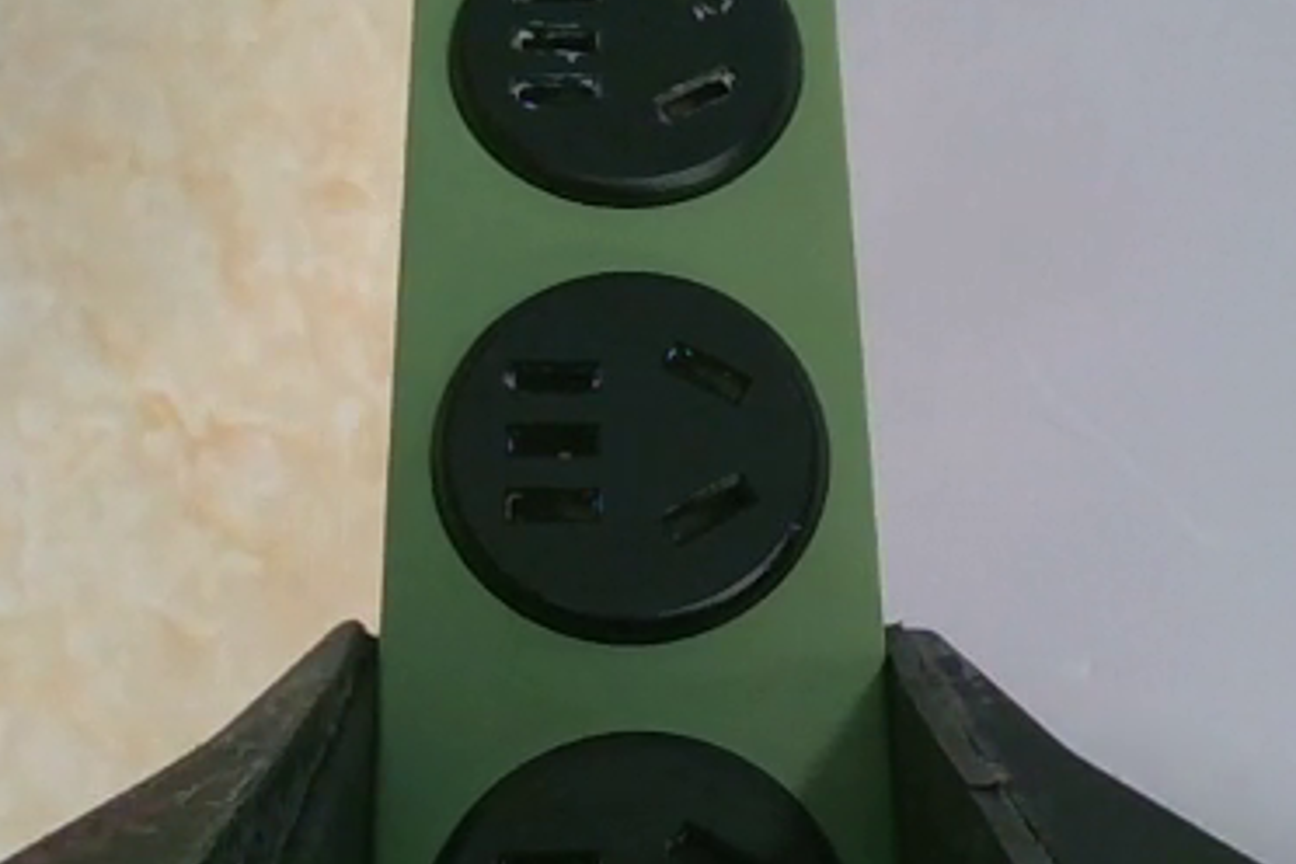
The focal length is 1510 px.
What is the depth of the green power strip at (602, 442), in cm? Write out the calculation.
True size ≈ 4.1 cm
Edge pixels: (395, 442), (865, 442)
Size in the image = 865 - 395 = 470 px
Distance from the camera = focal length × true size / size in the image = 1510 × 4.1 / 470 = 13.2 cm
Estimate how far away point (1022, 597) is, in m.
0.582
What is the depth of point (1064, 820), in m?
0.093
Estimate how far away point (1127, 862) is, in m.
0.086
